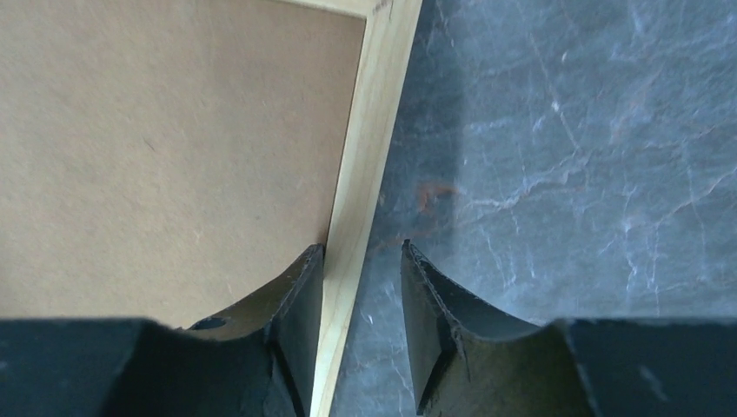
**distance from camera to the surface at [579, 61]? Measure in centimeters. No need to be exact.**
13 cm from the camera.

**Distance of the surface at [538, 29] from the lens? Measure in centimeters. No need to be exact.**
Roughly 13 cm from the viewpoint.

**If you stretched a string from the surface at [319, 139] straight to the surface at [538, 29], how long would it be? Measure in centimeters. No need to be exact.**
About 8 cm.

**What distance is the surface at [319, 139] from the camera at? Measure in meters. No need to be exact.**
It's roughly 0.14 m from the lens.

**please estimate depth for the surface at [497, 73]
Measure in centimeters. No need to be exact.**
Looks like 13 cm.

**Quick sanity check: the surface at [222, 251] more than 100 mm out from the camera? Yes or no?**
Yes.

